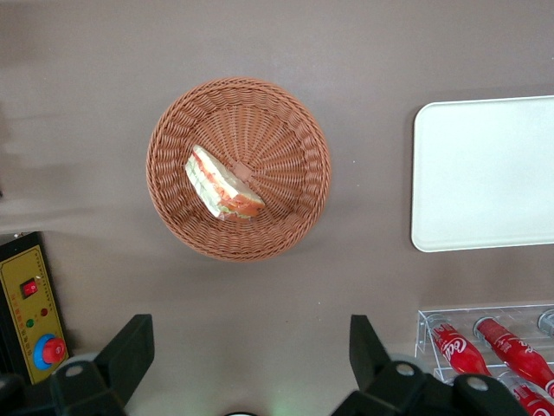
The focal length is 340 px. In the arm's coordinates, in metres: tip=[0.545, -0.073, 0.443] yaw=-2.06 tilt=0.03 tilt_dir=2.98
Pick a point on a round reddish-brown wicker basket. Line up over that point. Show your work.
Round reddish-brown wicker basket: at (258, 130)
Spot straight below the gripper: (268, 194)
Gap right in the image ≈ -0.014 m
Gap up in the image ≈ 0.108 m
Image right, in the arm's axes = (cos(yaw), sin(yaw)) = (cos(-2.06), sin(-2.06)) = (-0.470, -0.883)
Image up, in the arm's axes = (-sin(yaw), cos(yaw)) = (0.883, -0.470)
Move = gap right * image right + gap up * image up = -0.014 * (-0.470, -0.883) + 0.108 * (0.883, -0.470) = (0.102, -0.038) m
New position = tip + move = (0.545, -0.073) + (0.102, -0.038) = (0.647, -0.111) m
Distance to move = sqrt(0.102^2 + (-0.038)^2) = 0.109 m
Lined up before moving (within 0.02 m)? 0.109 >= 0.02, so no
